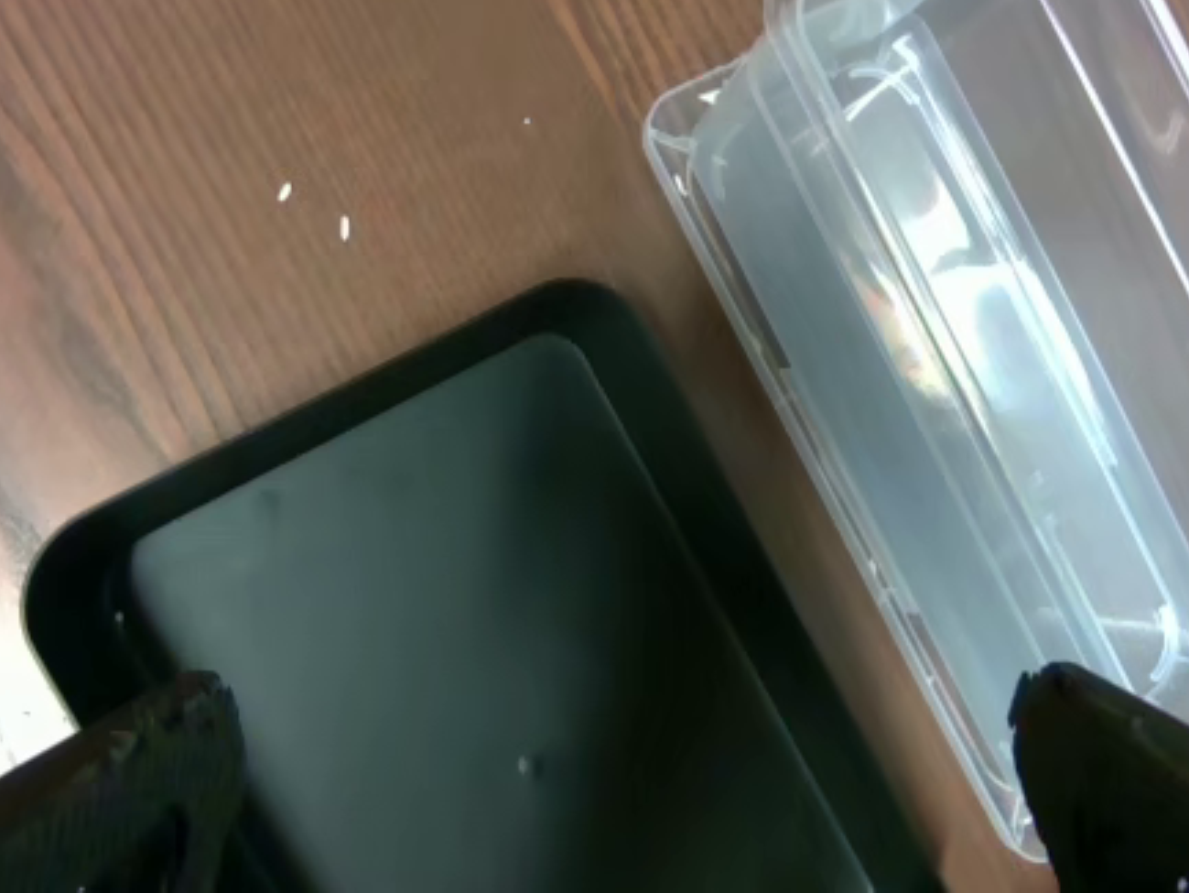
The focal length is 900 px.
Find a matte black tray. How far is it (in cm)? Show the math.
Pixel: (454, 564)
Edge pixels: (235, 845), (766, 564)
Apparent size = sqrt((766 - 235)^2 + (845 - 564)^2) = 601 px
Actual size ≈ 18.9 cm
Depth = focal length * actual size / apparent size = 900 * 18.9 / 601 = 28.3 cm
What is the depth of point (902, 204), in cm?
36.3
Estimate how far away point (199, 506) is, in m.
0.270
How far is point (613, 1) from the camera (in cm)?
33.8
